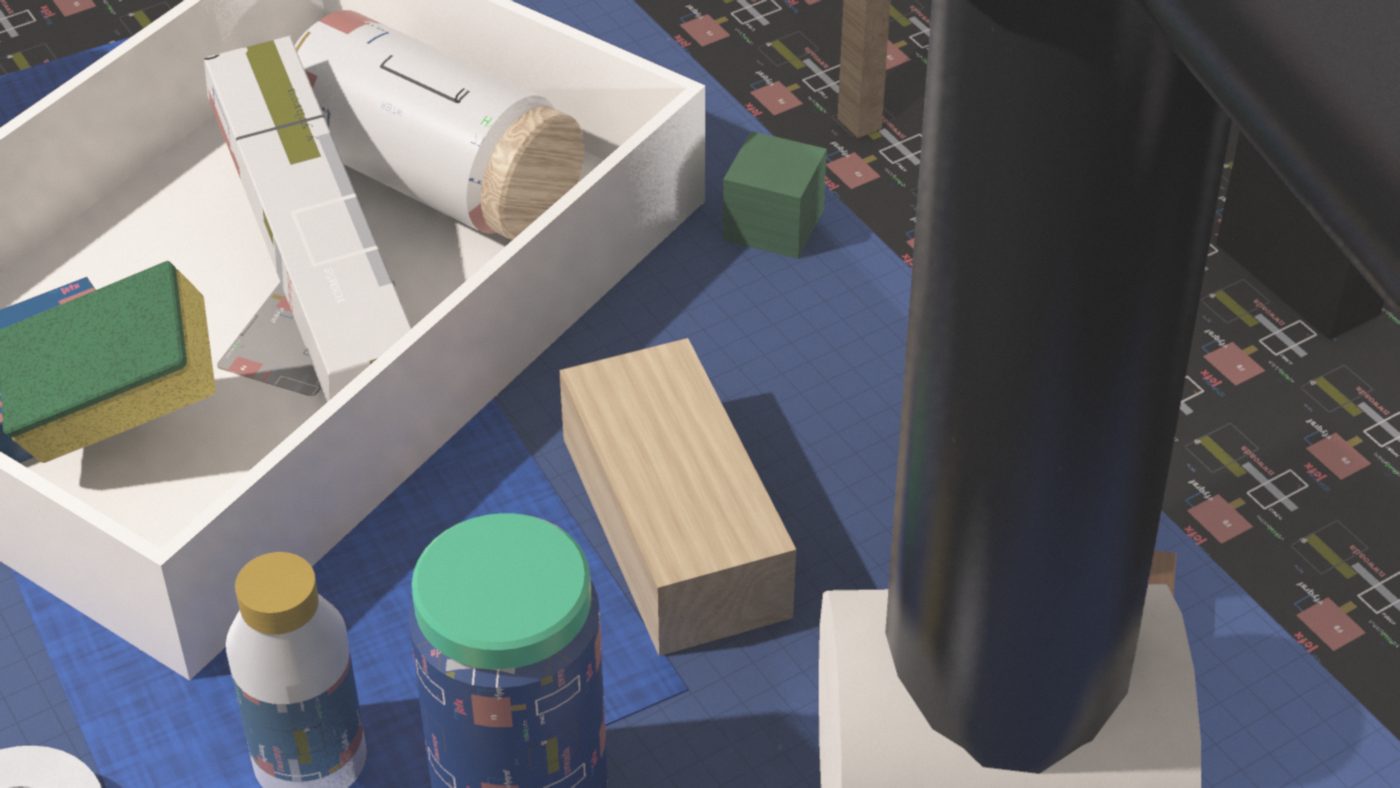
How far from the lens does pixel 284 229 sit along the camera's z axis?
1109mm

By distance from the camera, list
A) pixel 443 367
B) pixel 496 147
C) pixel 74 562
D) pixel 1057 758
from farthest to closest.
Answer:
pixel 496 147, pixel 443 367, pixel 74 562, pixel 1057 758

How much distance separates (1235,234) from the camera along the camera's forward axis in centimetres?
254.7

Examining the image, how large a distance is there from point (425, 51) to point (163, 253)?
166mm

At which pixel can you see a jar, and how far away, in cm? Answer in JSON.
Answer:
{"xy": [439, 125], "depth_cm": 115.4}

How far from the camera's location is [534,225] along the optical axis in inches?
43.00

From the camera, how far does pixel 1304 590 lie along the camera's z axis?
224.4 centimetres

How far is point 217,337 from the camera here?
114.4 centimetres

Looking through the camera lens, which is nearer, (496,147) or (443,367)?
(443,367)

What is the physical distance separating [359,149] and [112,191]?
0.139 meters

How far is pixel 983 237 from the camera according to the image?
0.600m

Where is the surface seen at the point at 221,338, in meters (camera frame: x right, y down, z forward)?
(-0.232, -0.027, 1.143)

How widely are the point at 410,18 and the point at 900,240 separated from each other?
1384 millimetres

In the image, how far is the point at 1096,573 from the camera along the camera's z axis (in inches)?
26.55

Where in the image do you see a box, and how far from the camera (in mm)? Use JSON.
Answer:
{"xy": [306, 210], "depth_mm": 1116}

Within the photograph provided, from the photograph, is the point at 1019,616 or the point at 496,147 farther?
the point at 496,147

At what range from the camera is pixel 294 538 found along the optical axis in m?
1.023

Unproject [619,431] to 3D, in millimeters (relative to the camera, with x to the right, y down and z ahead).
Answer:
(-36, 17, 1040)

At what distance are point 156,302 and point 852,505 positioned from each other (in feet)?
1.062
